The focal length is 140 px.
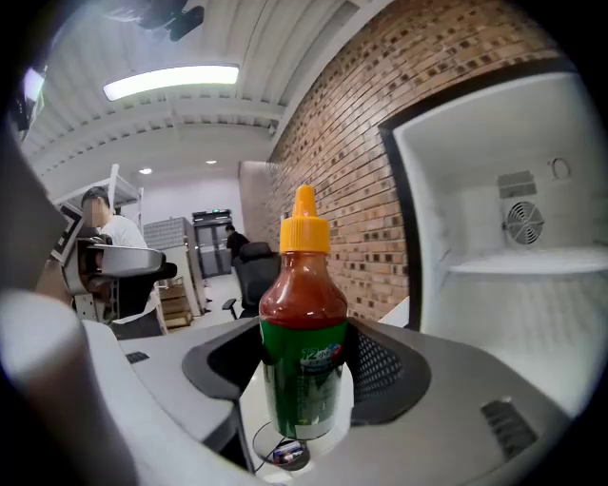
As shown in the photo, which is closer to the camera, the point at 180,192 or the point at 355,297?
the point at 355,297

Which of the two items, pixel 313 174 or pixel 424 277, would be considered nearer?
pixel 424 277

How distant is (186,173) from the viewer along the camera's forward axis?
456.3 cm

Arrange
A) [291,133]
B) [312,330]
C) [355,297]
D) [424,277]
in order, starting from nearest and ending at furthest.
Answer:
1. [312,330]
2. [424,277]
3. [355,297]
4. [291,133]

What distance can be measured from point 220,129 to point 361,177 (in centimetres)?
211.2

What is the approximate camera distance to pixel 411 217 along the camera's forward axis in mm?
155

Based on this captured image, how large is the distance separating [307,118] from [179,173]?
634.1cm

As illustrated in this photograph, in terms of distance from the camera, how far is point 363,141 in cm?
67.3

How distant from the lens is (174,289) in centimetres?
180.7

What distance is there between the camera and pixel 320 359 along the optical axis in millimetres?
75

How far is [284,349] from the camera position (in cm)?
7.5

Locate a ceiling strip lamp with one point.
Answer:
(170, 83)

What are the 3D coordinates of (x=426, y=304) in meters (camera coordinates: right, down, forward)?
(0.160, 0.081, 0.144)

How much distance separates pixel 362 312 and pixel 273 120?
8.351 feet

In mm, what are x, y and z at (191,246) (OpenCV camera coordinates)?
(-2171, 71, 2356)

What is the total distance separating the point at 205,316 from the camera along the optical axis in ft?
6.73

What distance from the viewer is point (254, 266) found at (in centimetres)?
146.6

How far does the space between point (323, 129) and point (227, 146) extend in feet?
4.85
